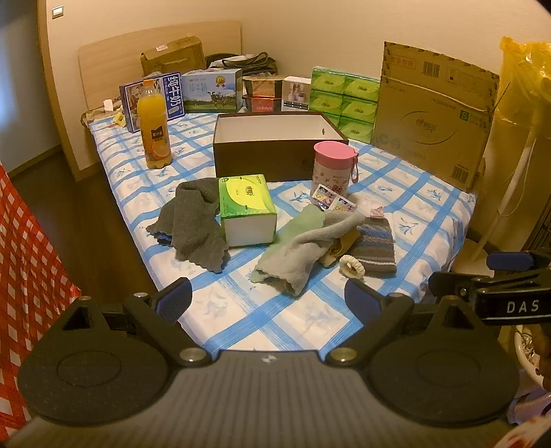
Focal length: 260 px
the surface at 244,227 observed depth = 0.461 meters
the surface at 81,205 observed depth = 1.412 meters
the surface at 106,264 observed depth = 1.081 meters
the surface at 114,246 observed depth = 1.172 meters
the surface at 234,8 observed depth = 1.629 meters
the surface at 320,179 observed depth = 0.552 meters
